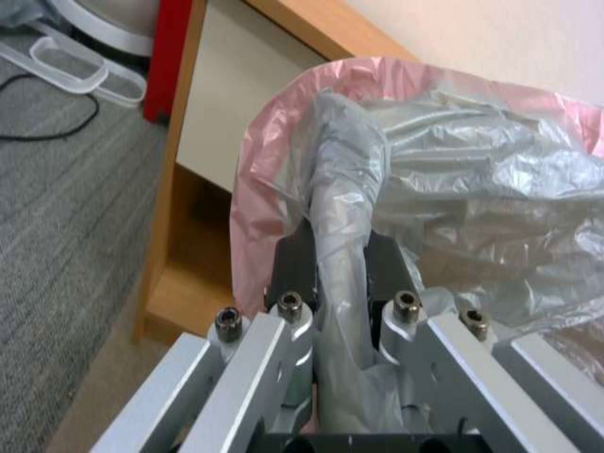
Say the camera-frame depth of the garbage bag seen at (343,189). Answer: 10.8cm
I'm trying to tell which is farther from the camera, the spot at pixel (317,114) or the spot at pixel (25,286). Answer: the spot at pixel (25,286)
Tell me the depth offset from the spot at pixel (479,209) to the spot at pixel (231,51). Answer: 13.0cm
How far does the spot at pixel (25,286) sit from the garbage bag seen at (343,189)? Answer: 56.0cm
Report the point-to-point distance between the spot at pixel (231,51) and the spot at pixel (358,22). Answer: 24.0cm
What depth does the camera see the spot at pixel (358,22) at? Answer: 44.1cm
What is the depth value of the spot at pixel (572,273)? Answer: 15.8cm
